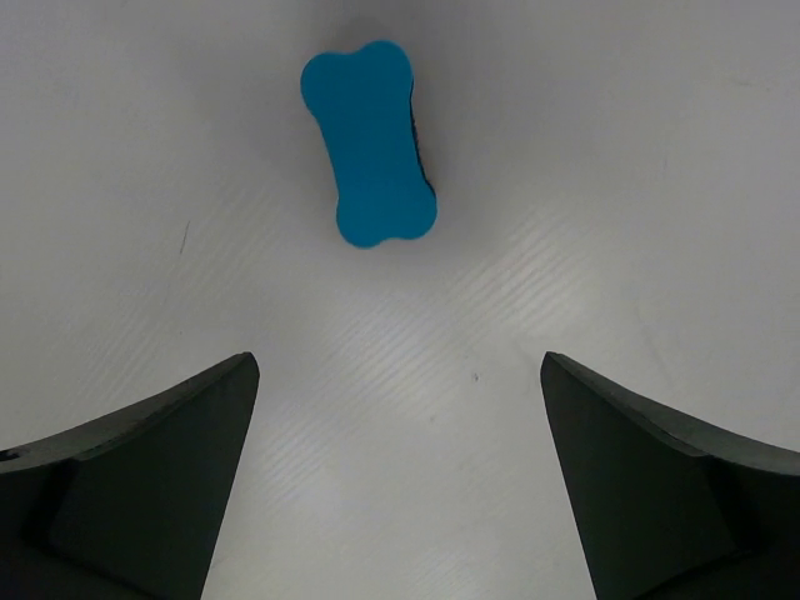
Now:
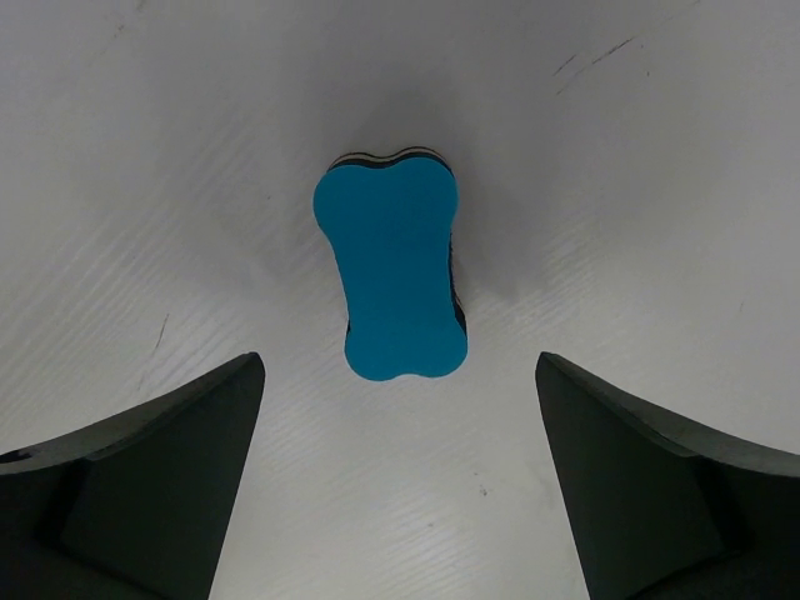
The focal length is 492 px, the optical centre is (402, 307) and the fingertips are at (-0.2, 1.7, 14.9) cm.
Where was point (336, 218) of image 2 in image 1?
[320, 98]
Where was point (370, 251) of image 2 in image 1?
[349, 126]
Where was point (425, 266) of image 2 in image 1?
[394, 135]
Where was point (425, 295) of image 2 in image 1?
[397, 161]
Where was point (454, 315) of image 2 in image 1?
[422, 178]
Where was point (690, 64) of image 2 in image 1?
out of view
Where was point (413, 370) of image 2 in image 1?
[394, 234]
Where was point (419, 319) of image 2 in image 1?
[394, 184]
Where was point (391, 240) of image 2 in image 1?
[365, 113]
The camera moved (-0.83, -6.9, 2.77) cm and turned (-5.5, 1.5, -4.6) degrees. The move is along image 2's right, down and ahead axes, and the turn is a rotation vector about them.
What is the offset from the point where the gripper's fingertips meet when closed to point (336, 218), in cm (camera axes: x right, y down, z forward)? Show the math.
Match in image 1: (320, 98)
Lens distortion: small
Without the rotation = (320, 98) rotated by (5.5, -1.5, 4.6) degrees = (322, 32)
Shift in y = 32 - 218 = -186 px
Pixels from centre = 32 - 307 = -275 px
Depth = (focal length · move down - pixels from centre · move ahead) / shift = (492 · (-6.9) - (-275) · 2.77) / (-186) = (-3394.8 - (-761.75)) / (-186) = -2633.05 / (-186) = 14.2 cm
Right of the camera = (x - centre x) · depth / focal length = (336 - 402) · 14.2 / 492 = -1.9 cm
Down from the camera = (y - centre y) · depth / focal length = (218 - 307) · 14.2 / 492 = -2.6 cm
From the fingertips = (right, down, depth) - fingertips = (-1.9, -2.6, 14.2) - (-0.2, 1.7, 14.9) = (-1.7, -4.3, -0.7) cm
Between the fingers? no
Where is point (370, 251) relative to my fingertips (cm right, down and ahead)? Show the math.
Match in image 1: (349, 126)
Lens distortion: small
Without the rotation = (349, 126) rotated by (5.5, -1.5, 4.6) degrees = (351, 65)
Shift in y = 65 - 251 = -186 px
Pixels from centre = 65 - 307 = -242 px
Depth = (focal length · move down - pixels from centre · move ahead) / shift = (492 · (-6.9) - (-242) · 2.77) / (-186) = (-3394.8 - (-670.34)) / (-186) = -2724.46 / (-186) = 14.6 cm
Right of the camera = (x - centre x) · depth / focal length = (370 - 402) · 14.6 / 492 = -0.9 cm
Down from the camera = (y - centre y) · depth / focal length = (251 - 307) · 14.6 / 492 = -1.7 cm
From the fingertips = (right, down, depth) - fingertips = (-0.9, -1.7, 14.6) - (-0.2, 1.7, 14.9) = (-0.7, -3.4, -0.3) cm
Between the fingers? no
